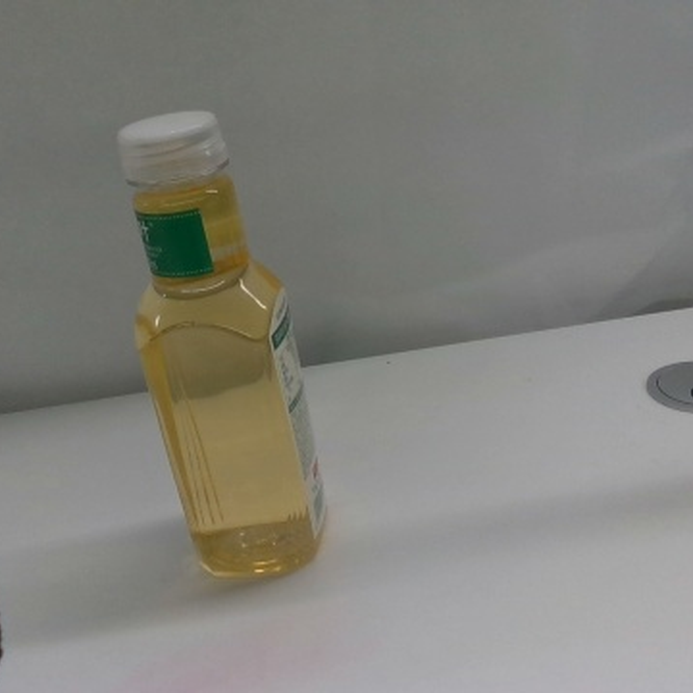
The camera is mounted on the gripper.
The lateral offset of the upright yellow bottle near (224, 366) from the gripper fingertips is 0.045 m left.
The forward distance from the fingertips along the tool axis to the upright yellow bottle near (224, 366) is 0.214 m.
